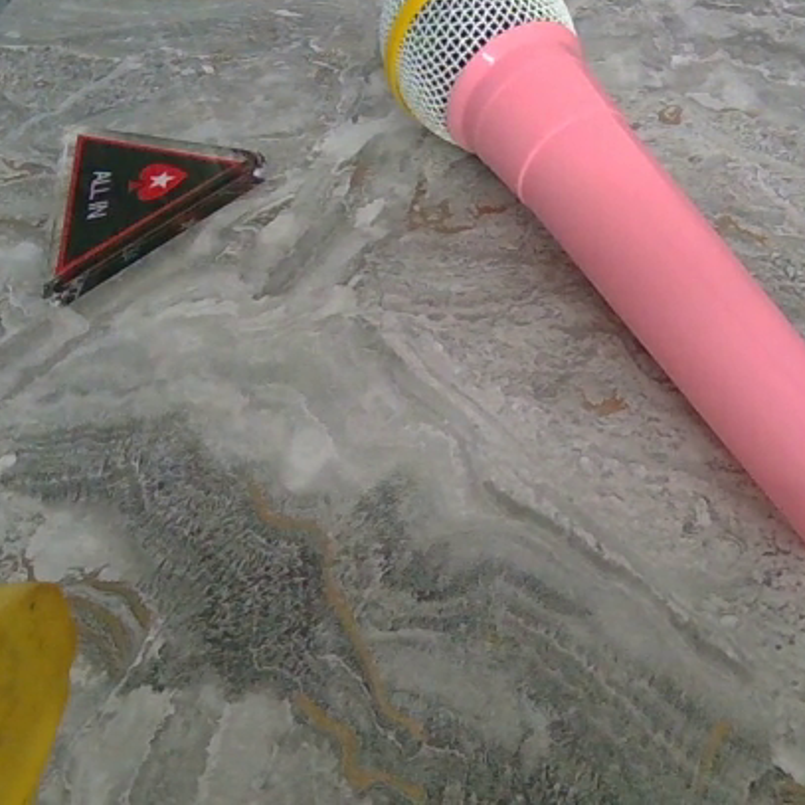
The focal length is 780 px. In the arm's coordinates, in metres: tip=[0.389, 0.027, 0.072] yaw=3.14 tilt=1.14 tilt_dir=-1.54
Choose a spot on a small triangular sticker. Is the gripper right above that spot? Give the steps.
Small triangular sticker: pixel (141, 202)
Spot straight below the gripper: (482, 730)
Error right in the image ≈ -0.090 m
Error up in the image ≈ 0.133 m
Image right, in the arm's axes = (cos(yaw), sin(yaw)) = (cos(3.14), sin(3.14)) = (-1.000, 0.002)
Image up, in the arm's axes = (-sin(yaw), cos(yaw)) = (-0.002, -1.000)
Move = error right × image right + error up × image up = -0.090 × (-1.000, 0.002) + 0.133 × (-0.002, -1.000) = (0.090, -0.133) m
Target = tip + move = (0.389, 0.027) + (0.090, -0.133) = (0.479, -0.106) m
Distance to move = √(0.090² + (-0.133)²) = 0.161 m
Lined up (within 0.02 m)? 0.161 ≥ 0.02, so no
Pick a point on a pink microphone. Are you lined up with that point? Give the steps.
Pink microphone: pixel (653, 252)
Spot straight below the gripper: (482, 730)
Error right in the image ≈ 0.040 m
Error up in the image ≈ 0.083 m
Image right, in the arm's axes = (cos(yaw), sin(yaw)) = (cos(3.14), sin(3.14)) = (-1.000, 0.002)
Image up, in the arm's axes = (-sin(yaw), cos(yaw)) = (-0.002, -1.000)
Move = error right × image right + error up × image up = 0.040 × (-1.000, 0.002) + 0.083 × (-0.002, -1.000) = (-0.040, -0.083) m
Target = tip + move = (0.389, 0.027) + (-0.040, -0.083) = (0.349, -0.056) m
Distance to move = √((-0.040)² + (-0.083)²) = 0.092 m
Lined up (within 0.02 m)? 0.092 ≥ 0.02, so no
